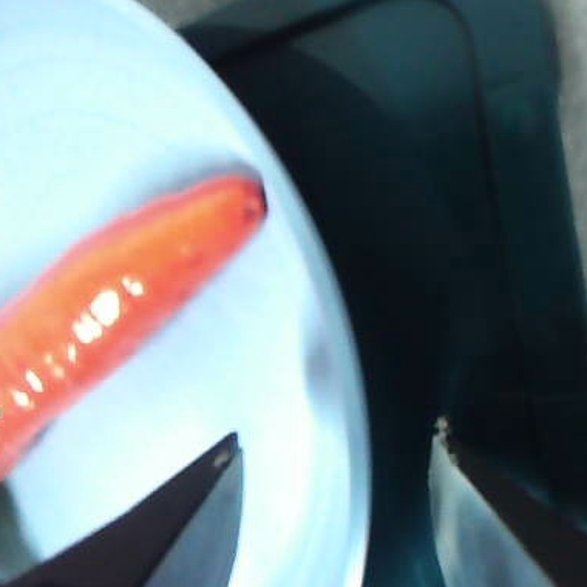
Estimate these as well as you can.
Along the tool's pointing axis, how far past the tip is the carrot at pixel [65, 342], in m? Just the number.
0.032
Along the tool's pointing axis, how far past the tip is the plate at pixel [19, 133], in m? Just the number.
0.069
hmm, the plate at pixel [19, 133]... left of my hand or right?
left
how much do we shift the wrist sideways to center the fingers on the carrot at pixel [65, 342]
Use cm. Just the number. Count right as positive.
-5.8
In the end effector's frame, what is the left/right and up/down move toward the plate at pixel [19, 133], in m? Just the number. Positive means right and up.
(-0.077, 0.052)
